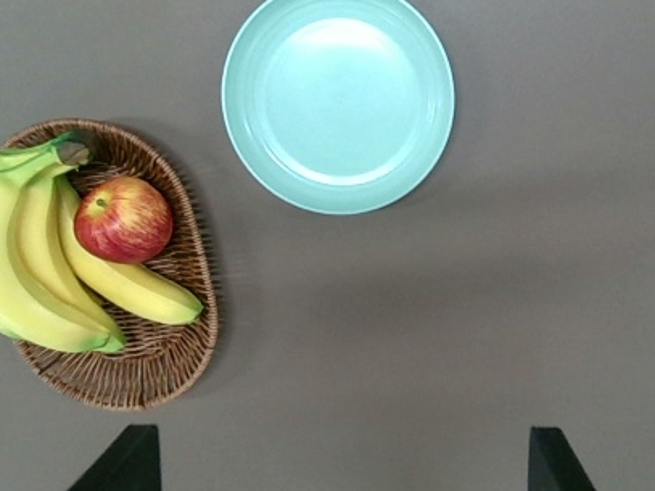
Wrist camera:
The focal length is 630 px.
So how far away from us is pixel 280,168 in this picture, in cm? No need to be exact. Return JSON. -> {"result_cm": 56}
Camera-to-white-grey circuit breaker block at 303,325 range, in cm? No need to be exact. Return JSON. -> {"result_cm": null}
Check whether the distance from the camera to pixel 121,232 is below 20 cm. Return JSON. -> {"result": false}
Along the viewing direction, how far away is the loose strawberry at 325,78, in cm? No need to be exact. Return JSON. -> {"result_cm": null}
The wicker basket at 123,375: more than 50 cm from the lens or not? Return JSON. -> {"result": true}
